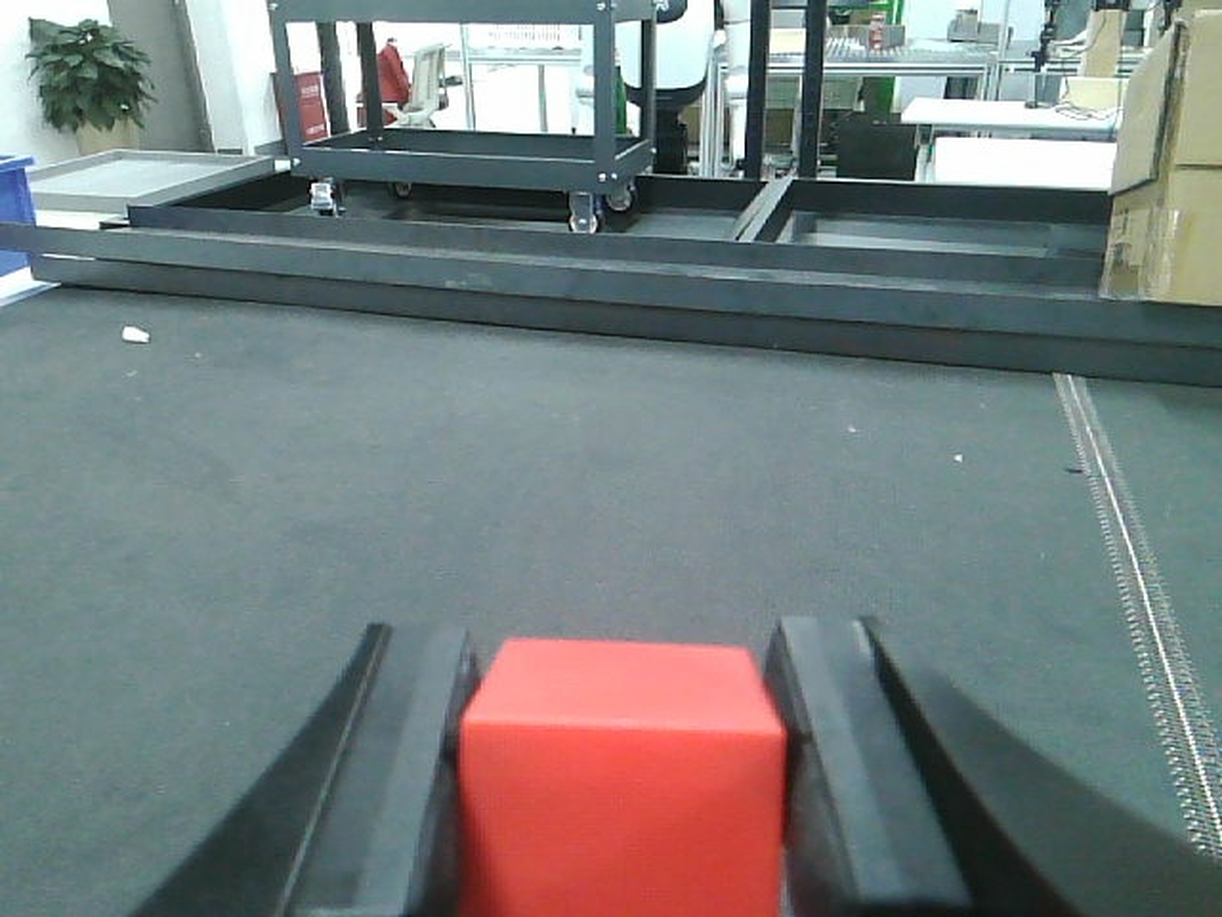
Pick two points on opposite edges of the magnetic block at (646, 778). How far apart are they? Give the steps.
True size ~ 3.2 cm
Endpoints: (461, 778), (783, 778)
Size in the image = 783 - 461 = 322 px
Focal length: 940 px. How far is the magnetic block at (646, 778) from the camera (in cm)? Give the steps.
Depth = focal length * true size / size in the image = 940 * 3.2 / 322 = 9.3 cm
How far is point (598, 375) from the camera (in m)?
0.97
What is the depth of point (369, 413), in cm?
90.1
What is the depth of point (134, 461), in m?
0.82
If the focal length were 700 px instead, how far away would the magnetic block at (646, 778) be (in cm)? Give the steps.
Depth = focal length * true size / size in the image = 700 * 3.2 / 322 = 7.0 cm
